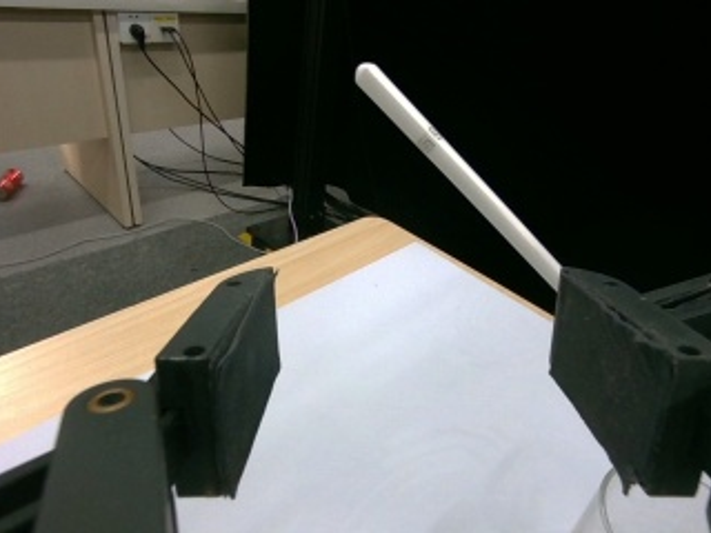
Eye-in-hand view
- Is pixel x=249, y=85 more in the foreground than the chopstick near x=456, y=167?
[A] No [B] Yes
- A
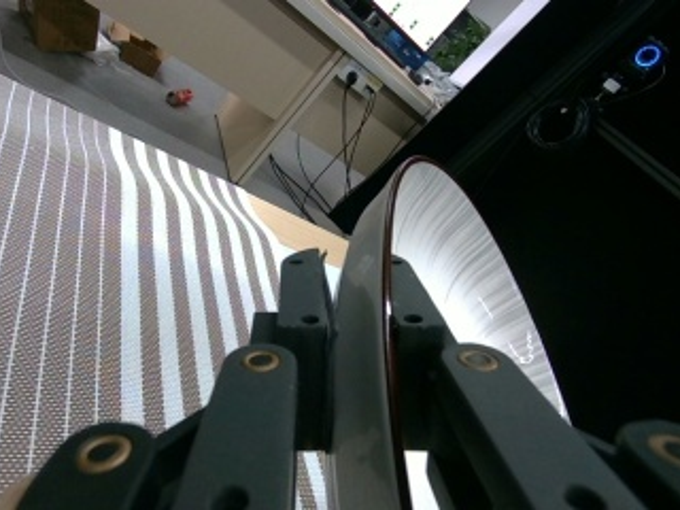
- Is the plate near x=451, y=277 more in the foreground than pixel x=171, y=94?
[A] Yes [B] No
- A
